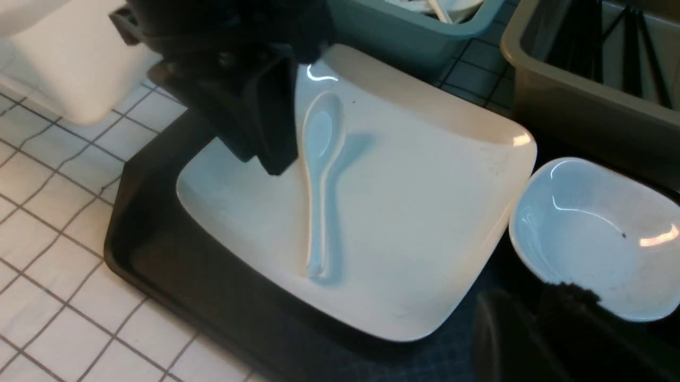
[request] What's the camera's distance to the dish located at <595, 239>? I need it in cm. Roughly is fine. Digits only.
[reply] 40
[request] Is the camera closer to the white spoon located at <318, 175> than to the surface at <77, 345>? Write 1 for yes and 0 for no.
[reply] 0
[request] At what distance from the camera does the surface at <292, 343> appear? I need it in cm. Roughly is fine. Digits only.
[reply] 34
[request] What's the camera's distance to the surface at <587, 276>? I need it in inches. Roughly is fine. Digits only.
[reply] 15
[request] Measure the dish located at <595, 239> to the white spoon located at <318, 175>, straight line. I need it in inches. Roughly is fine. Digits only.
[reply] 9
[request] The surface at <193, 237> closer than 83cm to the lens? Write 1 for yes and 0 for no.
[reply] 1
